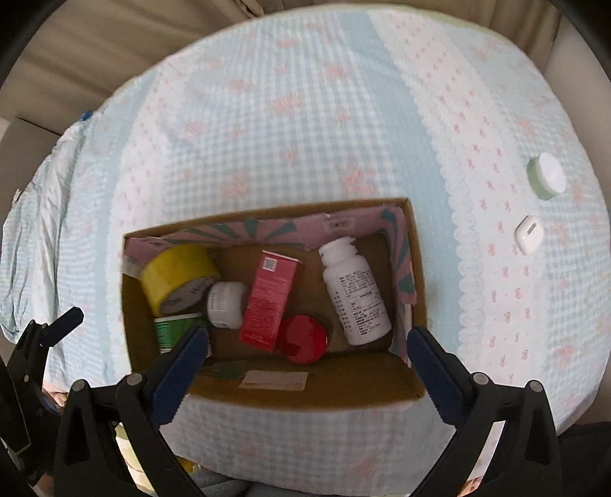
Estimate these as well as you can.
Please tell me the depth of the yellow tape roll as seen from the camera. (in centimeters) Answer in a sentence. The picture puts the yellow tape roll at a depth of 21.4 cm.
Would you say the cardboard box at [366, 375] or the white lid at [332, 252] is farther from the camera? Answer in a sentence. Of the cardboard box at [366, 375] and the white lid at [332, 252], the more distant from the viewpoint is the white lid.
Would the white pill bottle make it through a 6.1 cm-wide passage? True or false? True
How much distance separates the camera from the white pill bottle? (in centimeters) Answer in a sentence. The z-distance from the camera to the white pill bottle is 21.7 cm.
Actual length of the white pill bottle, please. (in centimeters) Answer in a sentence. The estimate for the length of the white pill bottle is 10.4 cm.
